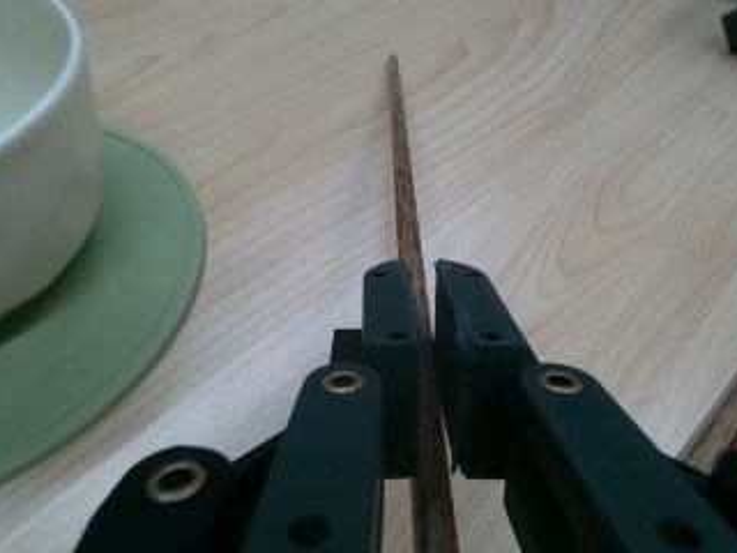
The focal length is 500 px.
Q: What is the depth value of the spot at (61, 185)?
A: 124 mm.
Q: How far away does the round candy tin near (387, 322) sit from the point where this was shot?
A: No round candy tin in this image.
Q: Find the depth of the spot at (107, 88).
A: 236 mm.
